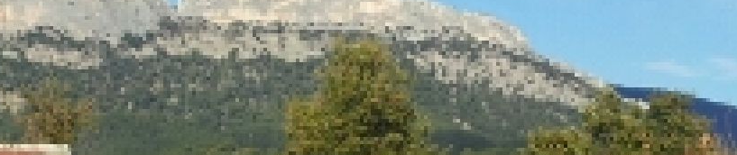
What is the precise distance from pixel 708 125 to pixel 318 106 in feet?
53.0

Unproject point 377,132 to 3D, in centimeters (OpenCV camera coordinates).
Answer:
(29, 190, 4179)

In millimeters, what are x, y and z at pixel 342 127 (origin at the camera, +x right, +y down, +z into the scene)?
(-898, 1692, 41145)

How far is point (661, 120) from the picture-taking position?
52.6 meters

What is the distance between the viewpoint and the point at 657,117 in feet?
173

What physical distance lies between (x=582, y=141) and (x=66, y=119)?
2198 cm

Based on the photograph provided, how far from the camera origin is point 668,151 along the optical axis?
161ft

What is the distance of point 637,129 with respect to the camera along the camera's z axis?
1983 inches

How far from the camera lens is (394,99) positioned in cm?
4173

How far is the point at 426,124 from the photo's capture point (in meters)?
43.7

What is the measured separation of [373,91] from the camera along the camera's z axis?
1622 inches

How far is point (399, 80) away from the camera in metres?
43.3

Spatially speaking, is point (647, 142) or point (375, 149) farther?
point (647, 142)

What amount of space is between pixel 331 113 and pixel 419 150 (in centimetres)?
325

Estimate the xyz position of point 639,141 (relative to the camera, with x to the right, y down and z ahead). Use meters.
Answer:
(10.84, 2.59, 49.76)

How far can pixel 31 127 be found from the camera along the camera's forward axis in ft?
169

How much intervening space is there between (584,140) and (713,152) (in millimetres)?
26114

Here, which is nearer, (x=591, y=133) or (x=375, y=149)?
(x=375, y=149)

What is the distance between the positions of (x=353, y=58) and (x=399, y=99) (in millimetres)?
2201

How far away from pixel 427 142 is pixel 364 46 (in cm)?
435
